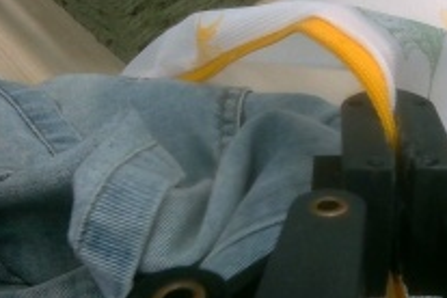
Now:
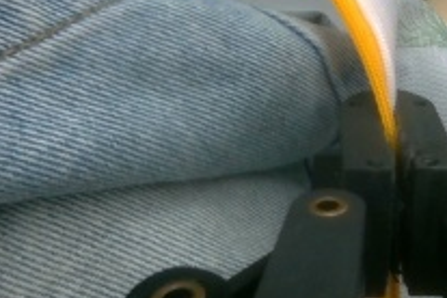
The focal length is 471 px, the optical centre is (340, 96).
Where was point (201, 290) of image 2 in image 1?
on the gripper
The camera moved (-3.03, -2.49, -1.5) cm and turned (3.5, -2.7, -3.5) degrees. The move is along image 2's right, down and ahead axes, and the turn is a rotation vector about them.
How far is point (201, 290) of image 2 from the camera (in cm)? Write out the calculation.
Match in image 1: it moves with the camera, so can't triangulate
Estimated depth ≈ 5.9 cm
